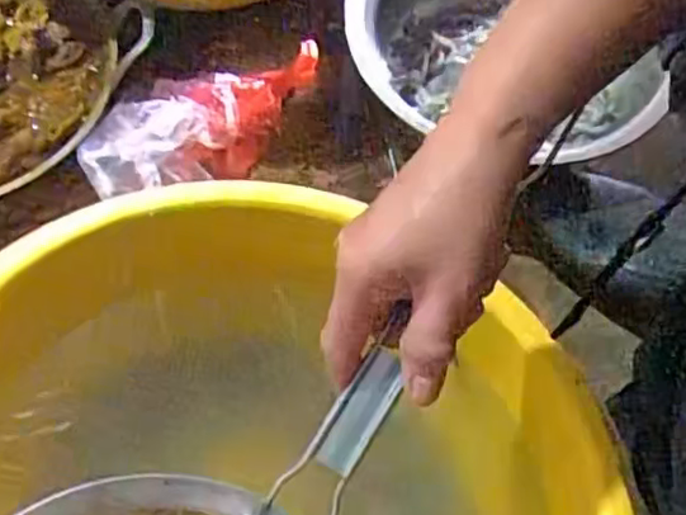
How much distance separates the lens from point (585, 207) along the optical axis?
0.638m

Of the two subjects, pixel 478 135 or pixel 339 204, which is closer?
pixel 478 135

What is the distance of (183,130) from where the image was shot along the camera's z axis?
66.8 centimetres

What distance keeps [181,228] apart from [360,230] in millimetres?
177

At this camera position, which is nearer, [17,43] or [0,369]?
[0,369]

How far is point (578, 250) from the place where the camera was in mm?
627

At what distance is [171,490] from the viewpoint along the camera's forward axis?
1.199 ft

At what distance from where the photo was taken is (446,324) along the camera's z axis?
33.9cm

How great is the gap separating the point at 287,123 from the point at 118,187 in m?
0.168

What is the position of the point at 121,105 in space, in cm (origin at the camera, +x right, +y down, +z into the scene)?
(-18.4, -12.6, 63.9)

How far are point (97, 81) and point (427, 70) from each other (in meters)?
0.288

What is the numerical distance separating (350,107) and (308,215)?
0.857 feet

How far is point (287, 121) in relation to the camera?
0.713m

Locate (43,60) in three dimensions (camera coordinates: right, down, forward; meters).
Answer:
(-0.253, -0.167, 0.646)

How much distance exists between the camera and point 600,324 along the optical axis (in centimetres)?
62.3

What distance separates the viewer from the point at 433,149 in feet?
1.113

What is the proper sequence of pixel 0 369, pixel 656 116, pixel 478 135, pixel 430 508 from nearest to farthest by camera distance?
1. pixel 478 135
2. pixel 0 369
3. pixel 430 508
4. pixel 656 116

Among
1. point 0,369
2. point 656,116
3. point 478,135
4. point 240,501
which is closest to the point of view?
point 478,135

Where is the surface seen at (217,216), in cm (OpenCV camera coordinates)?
(-7.8, -2.6, 48.1)

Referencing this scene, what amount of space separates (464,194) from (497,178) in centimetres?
1.6

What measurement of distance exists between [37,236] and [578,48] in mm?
325

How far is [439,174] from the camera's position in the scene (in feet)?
1.083

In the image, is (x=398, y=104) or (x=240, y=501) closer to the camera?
(x=240, y=501)
